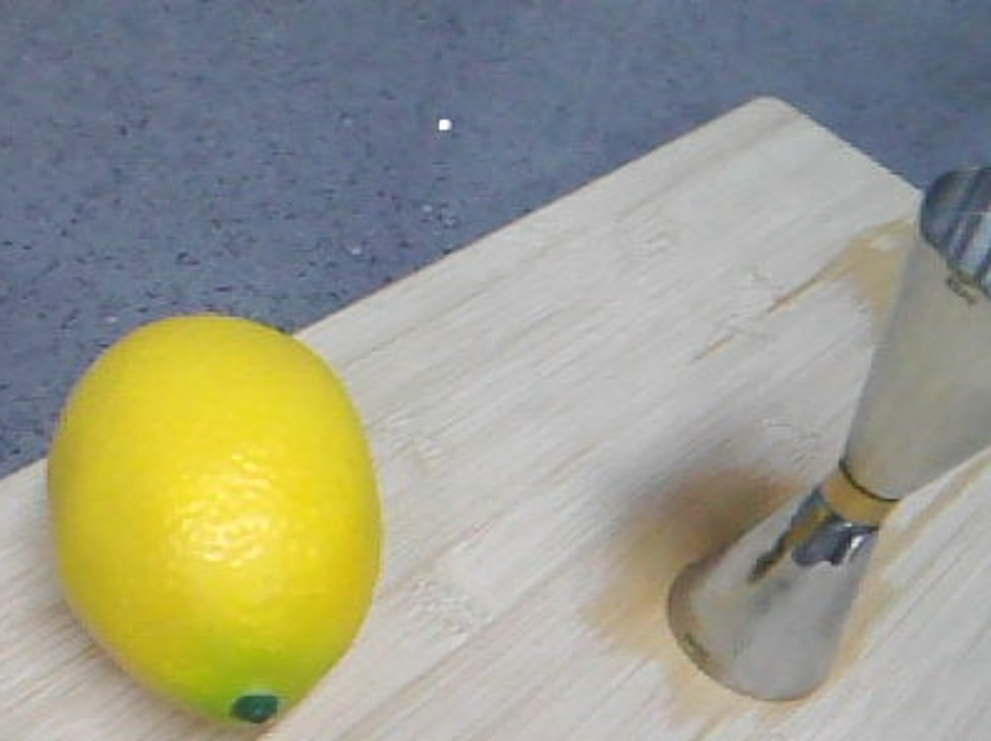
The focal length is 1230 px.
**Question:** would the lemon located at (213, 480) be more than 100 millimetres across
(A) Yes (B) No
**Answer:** (B) No

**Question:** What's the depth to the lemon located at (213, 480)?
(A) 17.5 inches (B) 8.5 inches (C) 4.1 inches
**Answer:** (B) 8.5 inches

